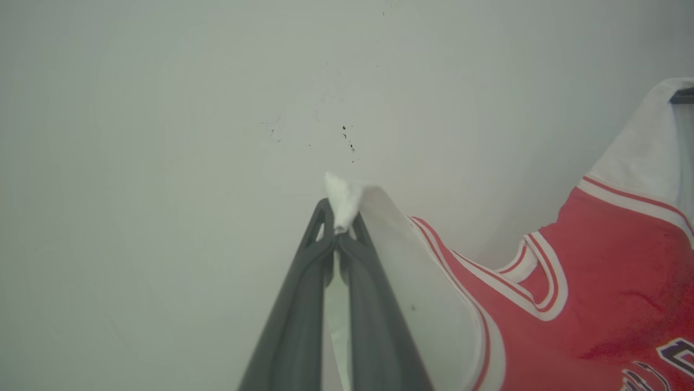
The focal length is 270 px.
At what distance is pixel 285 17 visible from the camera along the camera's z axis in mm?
324

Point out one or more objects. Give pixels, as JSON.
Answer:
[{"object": "garment", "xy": [607, 283]}, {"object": "pale wall", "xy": [163, 136]}]

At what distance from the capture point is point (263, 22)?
321 mm
